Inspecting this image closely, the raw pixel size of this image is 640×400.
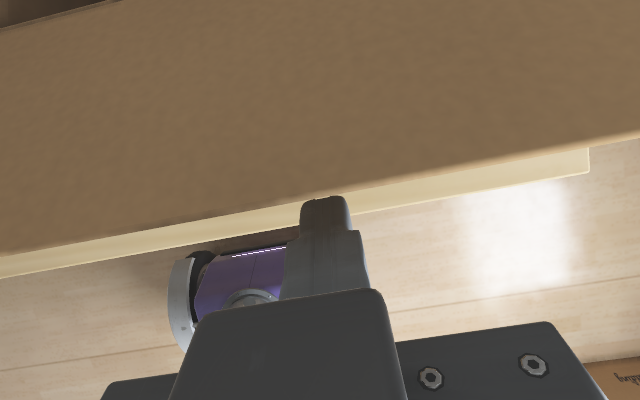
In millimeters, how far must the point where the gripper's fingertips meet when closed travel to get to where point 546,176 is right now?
334

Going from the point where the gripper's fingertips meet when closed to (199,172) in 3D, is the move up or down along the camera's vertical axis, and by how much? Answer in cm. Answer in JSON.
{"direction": "up", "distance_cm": 2.0}

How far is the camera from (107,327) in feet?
4.77

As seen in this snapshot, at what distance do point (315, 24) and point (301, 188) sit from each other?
0.08 meters

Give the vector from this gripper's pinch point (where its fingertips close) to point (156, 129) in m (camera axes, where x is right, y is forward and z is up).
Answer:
(-0.065, -0.031, 0.037)

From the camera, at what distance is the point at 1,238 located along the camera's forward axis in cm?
11.6

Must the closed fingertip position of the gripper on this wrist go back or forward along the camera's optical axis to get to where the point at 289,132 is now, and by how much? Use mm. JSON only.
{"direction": "back", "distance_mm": 43}

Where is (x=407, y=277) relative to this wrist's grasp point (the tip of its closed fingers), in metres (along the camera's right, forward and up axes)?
(0.335, 1.163, -0.289)

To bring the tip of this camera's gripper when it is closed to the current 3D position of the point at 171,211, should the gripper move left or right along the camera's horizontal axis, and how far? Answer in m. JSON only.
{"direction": "left", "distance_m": 0.051}

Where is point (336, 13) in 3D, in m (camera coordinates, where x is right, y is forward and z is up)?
(0.007, 0.140, 0.076)

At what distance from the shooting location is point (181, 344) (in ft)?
3.42

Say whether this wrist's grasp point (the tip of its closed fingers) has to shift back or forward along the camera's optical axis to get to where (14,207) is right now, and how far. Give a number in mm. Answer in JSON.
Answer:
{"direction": "back", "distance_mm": 36}

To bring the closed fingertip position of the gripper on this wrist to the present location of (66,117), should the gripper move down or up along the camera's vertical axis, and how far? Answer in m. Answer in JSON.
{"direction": "up", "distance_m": 0.045}

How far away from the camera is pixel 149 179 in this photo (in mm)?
116

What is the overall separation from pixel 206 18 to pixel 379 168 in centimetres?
11.4

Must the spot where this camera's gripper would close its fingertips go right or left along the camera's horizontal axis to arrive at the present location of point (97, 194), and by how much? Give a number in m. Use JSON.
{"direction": "left", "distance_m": 0.080}

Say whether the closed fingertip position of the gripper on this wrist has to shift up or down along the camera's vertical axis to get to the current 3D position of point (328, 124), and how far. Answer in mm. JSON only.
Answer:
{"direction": "up", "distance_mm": 36}

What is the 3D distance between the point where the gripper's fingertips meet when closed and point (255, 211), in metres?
0.26

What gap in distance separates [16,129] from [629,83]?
0.22m

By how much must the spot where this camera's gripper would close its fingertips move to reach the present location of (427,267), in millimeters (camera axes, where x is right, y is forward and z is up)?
(408, 1150, -248)
